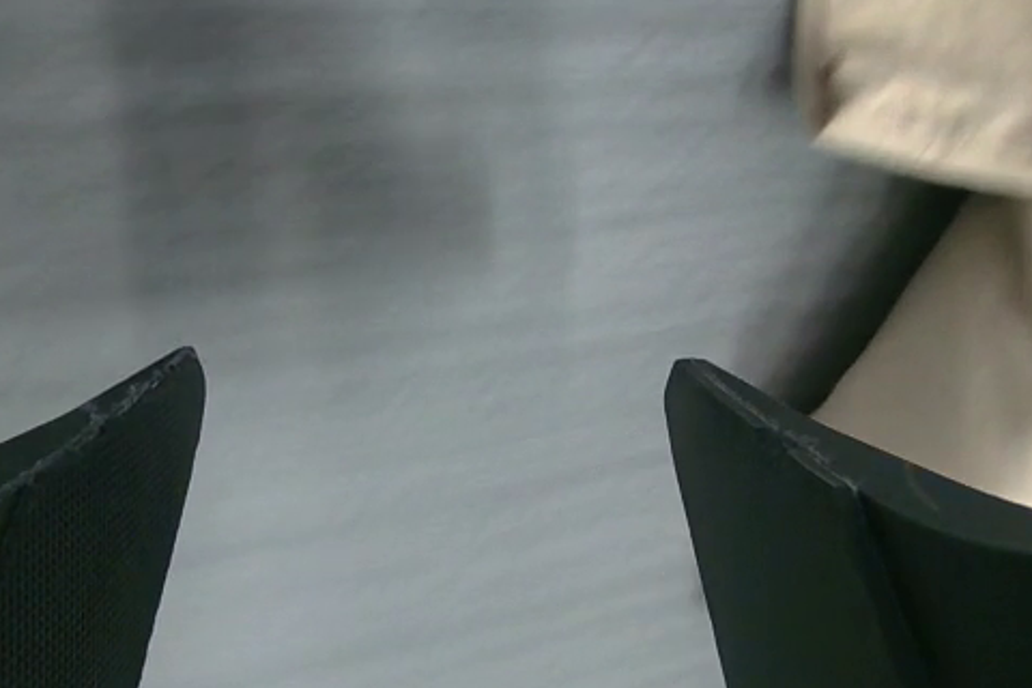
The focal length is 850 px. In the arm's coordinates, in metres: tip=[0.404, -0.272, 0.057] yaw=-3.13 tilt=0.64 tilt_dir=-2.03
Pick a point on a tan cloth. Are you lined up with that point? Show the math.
Tan cloth: at (970, 24)
Spot straight below the gripper: (386, 299)
Offset right in the picture ≈ 0.135 m
Offset up in the picture ≈ 0.057 m
Picture right, in the arm's axes = (cos(yaw), sin(yaw)) = (cos(-3.13), sin(-3.13)) = (-1.000, -0.012)
Picture up, in the arm's axes = (-sin(yaw), cos(yaw)) = (0.012, -1.000)
Move = offset right · picture right + offset up · picture up = 0.135 · (-1.000, -0.012) + 0.057 · (0.012, -1.000) = (-0.134, -0.059) m
Goal = tip + move = (0.404, -0.272) + (-0.134, -0.059) = (0.270, -0.331) m
Distance to move = √((-0.134)² + (-0.059)²) = 0.146 m
Lined up (within 0.02 m)? 0.146 ≥ 0.02, so no
